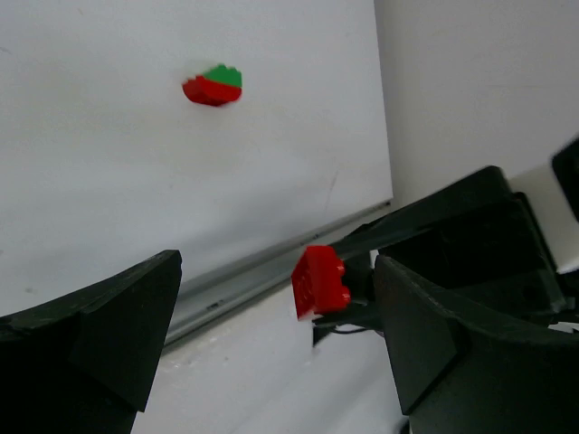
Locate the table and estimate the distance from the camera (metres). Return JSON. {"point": [109, 182], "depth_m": 0.341}
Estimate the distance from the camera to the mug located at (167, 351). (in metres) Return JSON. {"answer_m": null}
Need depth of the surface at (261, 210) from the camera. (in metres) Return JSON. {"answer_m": 0.495}
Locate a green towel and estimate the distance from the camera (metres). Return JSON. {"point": null, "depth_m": null}
